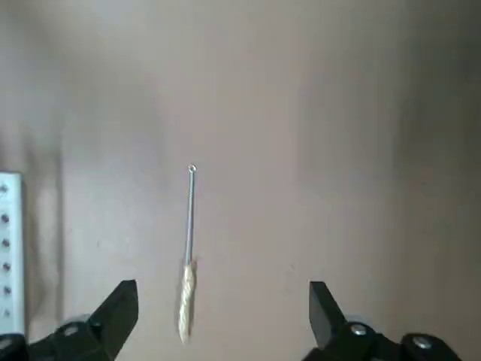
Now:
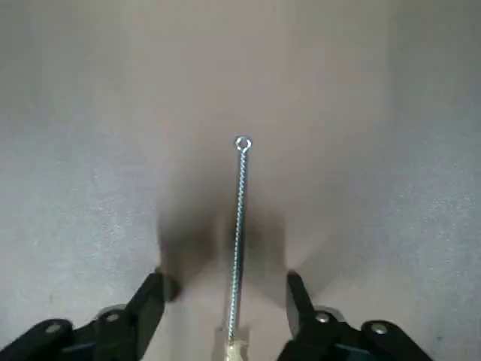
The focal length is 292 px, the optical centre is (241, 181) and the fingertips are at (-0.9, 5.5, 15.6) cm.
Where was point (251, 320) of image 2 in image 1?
[200, 254]
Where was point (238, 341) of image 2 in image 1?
[191, 263]
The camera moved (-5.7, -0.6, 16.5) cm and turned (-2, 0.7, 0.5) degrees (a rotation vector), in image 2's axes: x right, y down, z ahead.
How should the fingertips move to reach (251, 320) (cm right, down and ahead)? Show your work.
Same point in image 1: (200, 254)
Lens distortion: small
Corrected for the turn = (200, 254) rotated by (2, -0.7, -0.5) degrees = (197, 244)
Parallax in y = 244 - 320 = -76 px
Pixels from centre = 244 - 181 = 63 px
Depth = (focal length · move down - pixels from centre · move ahead) / parallax = (292 · (-0.6) - 63 · 16.5) / (-76) = (-175.2 - 1039.5) / (-76) = -1214.7 / (-76) = 16.0 cm
Right of the camera = (x - centre x) · depth / focal length = (251 - 241) · 16.0 / 292 = 0.5 cm
Down from the camera = (y - centre y) · depth / focal length = (320 - 181) · 16.0 / 292 = 7.6 cm
From the fingertips = (right, down, depth) - fingertips = (0.5, 7.6, 16.0) - (-0.9, 5.5, 15.6) = (1.4, 2.1, 0.4) cm
Between the fingers? no
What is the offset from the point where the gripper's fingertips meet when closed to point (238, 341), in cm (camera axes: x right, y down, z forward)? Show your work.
Same point in image 1: (191, 263)
Lens distortion: small
Corrected for the turn = (191, 263) rotated by (2, -0.7, -0.5) degrees = (188, 253)
Parallax in y = 253 - 341 = -88 px
Pixels from centre = 253 - 181 = 72 px
Depth = (focal length · move down - pixels from centre · move ahead) / parallax = (292 · (-0.6) - 72 · 16.5) / (-88) = (-175.2 - 1188) / (-88) = -1363.2 / (-88) = 15.5 cm
Right of the camera = (x - centre x) · depth / focal length = (238 - 241) · 15.5 / 292 = -0.2 cm
Down from the camera = (y - centre y) · depth / focal length = (341 - 181) · 15.5 / 292 = 8.5 cm
From the fingertips = (right, down, depth) - fingertips = (-0.2, 8.5, 15.5) - (-0.9, 5.5, 15.6) = (0.7, 3.0, -0.1) cm
Between the fingers? no
